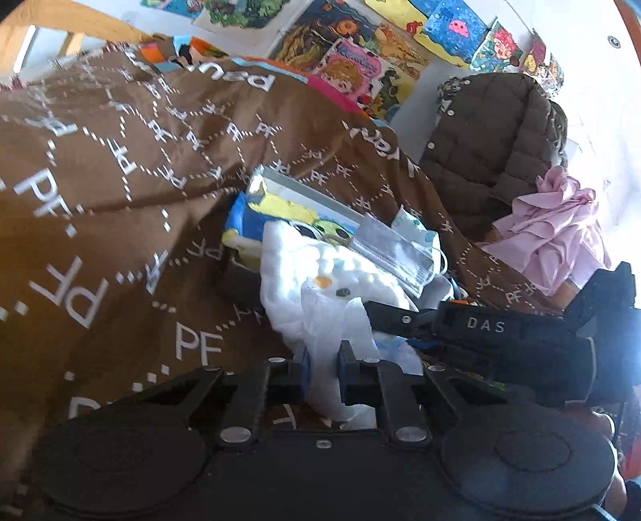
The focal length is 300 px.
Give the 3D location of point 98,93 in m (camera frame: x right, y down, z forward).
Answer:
(-0.224, -0.182, 0.189)

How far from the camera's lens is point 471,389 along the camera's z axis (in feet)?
0.262

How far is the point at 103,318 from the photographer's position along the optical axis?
105 mm

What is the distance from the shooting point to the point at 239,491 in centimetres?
4.3

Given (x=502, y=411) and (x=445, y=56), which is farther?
(x=445, y=56)

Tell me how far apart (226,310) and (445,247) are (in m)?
0.503

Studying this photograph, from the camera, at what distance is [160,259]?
16.2 cm

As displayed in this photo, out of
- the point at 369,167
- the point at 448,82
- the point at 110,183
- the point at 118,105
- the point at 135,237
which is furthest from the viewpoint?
the point at 448,82

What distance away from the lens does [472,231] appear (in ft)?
2.487

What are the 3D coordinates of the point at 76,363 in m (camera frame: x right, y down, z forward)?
(-0.100, 0.035, 0.086)

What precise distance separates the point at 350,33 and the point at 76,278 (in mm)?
1134

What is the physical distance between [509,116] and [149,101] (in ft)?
3.013

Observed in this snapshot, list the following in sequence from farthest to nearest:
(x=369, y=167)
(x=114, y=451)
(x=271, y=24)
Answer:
(x=271, y=24) > (x=369, y=167) > (x=114, y=451)

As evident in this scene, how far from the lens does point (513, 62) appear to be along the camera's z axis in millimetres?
935

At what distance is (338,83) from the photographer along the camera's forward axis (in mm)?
909

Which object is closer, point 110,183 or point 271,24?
point 110,183

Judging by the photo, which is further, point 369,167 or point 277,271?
point 369,167

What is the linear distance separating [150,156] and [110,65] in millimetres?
283

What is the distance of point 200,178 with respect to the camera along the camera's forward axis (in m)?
0.294

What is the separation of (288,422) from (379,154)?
61.2 centimetres

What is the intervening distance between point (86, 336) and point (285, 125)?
19.24 inches

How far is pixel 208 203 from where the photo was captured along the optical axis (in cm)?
23.6

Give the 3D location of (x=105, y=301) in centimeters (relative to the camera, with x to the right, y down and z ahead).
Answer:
(-9.8, 1.1, 10.7)
